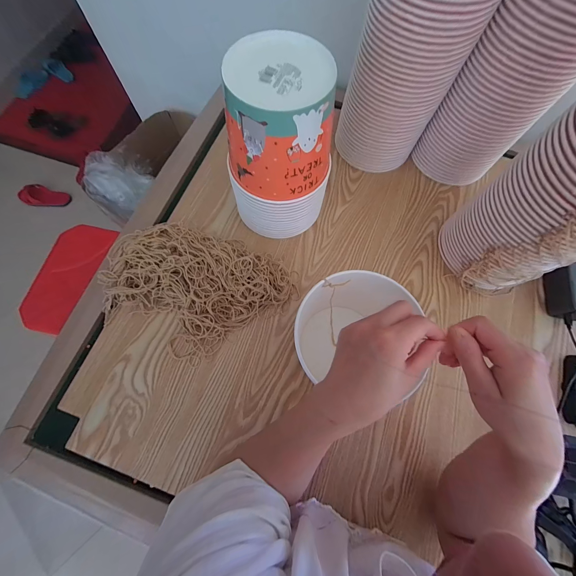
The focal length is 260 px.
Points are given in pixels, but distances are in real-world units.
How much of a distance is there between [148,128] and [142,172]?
0.457 feet

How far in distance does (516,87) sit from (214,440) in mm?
674

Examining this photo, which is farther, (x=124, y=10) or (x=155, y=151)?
(x=155, y=151)

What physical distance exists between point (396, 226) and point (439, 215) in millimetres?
91

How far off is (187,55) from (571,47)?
2.599 feet

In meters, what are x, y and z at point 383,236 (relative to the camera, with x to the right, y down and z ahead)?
(0.184, -0.099, 0.504)

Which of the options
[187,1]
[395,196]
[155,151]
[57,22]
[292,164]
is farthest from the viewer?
[57,22]

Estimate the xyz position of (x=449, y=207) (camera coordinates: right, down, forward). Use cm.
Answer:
(32.5, -16.1, 52.8)

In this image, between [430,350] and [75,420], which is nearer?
[430,350]

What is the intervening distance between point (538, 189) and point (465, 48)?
219mm

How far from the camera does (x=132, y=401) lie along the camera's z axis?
0.401 metres

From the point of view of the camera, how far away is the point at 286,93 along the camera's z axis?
29.5 centimetres

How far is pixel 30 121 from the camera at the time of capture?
1.458 m

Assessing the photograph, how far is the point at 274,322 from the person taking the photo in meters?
0.447

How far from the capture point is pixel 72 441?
383 mm

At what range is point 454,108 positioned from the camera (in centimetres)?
44.2

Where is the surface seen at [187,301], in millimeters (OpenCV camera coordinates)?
(-162, 21, 420)

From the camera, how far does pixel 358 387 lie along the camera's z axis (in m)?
0.213

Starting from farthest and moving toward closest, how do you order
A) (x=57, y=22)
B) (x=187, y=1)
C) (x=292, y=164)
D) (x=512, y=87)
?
(x=57, y=22) → (x=187, y=1) → (x=512, y=87) → (x=292, y=164)

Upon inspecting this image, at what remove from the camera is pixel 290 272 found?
472 mm

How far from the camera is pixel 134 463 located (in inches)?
15.06

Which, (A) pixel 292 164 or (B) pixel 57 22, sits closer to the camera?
(A) pixel 292 164

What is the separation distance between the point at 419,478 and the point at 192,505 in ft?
1.058
